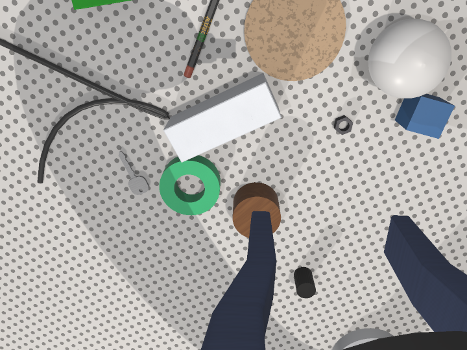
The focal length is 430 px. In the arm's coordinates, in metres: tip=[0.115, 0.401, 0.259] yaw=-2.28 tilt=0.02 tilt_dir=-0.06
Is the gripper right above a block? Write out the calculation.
Block: pixel (222, 118)
Spot straight below the gripper: (271, 69)
Gap right in the picture ≈ -0.043 m
Gap up in the picture ≈ -0.037 m
Picture right, in the arm's axes = (cos(yaw), sin(yaw)) = (cos(-2.28), sin(-2.28)) = (-0.651, -0.759)
Picture up, in the arm's axes = (-sin(yaw), cos(yaw)) = (0.759, -0.651)
Move = gap right × picture right + gap up × picture up = -0.043 × (-0.651, -0.759) + (-0.037) × (0.759, -0.651) = (0.000, 0.057) m
Goal = tip + move = (0.115, 0.401) + (0.000, 0.057) = (0.115, 0.458) m
Length of the move = √(0.000² + 0.057²) = 0.057 m
Lined up (within 0.02 m)? 0.057 ≥ 0.02, so no
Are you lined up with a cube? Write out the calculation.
Cube: pixel (425, 115)
Spot straight below the gripper: (271, 69)
Gap right in the picture ≈ 0.141 m
Gap up in the picture ≈ -0.032 m
Picture right, in the arm's axes = (cos(yaw), sin(yaw)) = (cos(-2.28), sin(-2.28)) = (-0.651, -0.759)
Picture up, in the arm's axes = (-sin(yaw), cos(yaw)) = (0.759, -0.651)
Move = gap right × picture right + gap up × picture up = 0.141 × (-0.651, -0.759) + (-0.032) × (0.759, -0.651) = (-0.116, -0.086) m
Goal = tip + move = (0.115, 0.401) + (-0.116, -0.086) = (-0.001, 0.315) m
Length of the move = √((-0.116)² + (-0.086)²) = 0.144 m
Lined up (within 0.02 m)? 0.144 ≥ 0.02, so no
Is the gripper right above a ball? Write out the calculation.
Ball: pixel (409, 58)
Spot straight below the gripper: (271, 69)
Gap right in the picture ≈ 0.105 m
Gap up in the picture ≈ 0.022 m
Picture right, in the arm's axes = (cos(yaw), sin(yaw)) = (cos(-2.28), sin(-2.28)) = (-0.651, -0.759)
Picture up, in the arm's axes = (-sin(yaw), cos(yaw)) = (0.759, -0.651)
Move = gap right × picture right + gap up × picture up = 0.105 × (-0.651, -0.759) + 0.022 × (0.759, -0.651) = (-0.052, -0.094) m
Goal = tip + move = (0.115, 0.401) + (-0.052, -0.094) = (0.063, 0.307) m
Length of the move = √((-0.052)² + (-0.094)²) = 0.107 m
Lined up (within 0.02 m)? 0.107 ≥ 0.02, so no
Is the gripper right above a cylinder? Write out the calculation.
Cylinder: pixel (255, 201)
Spot straight below the gripper: (271, 69)
Gap right in the picture ≈ -0.010 m
Gap up in the picture ≈ -0.126 m
Picture right, in the arm's axes = (cos(yaw), sin(yaw)) = (cos(-2.28), sin(-2.28)) = (-0.651, -0.759)
Picture up, in the arm's axes = (-sin(yaw), cos(yaw)) = (0.759, -0.651)
Move = gap right × picture right + gap up × picture up = -0.010 × (-0.651, -0.759) + (-0.126) × (0.759, -0.651) = (-0.089, 0.090) m
Goal = tip + move = (0.115, 0.401) + (-0.089, 0.090) = (0.026, 0.491) m
Length of the move = √((-0.089)² + 0.090²) = 0.127 m
Lined up (within 0.02 m)? 0.127 ≥ 0.02, so no
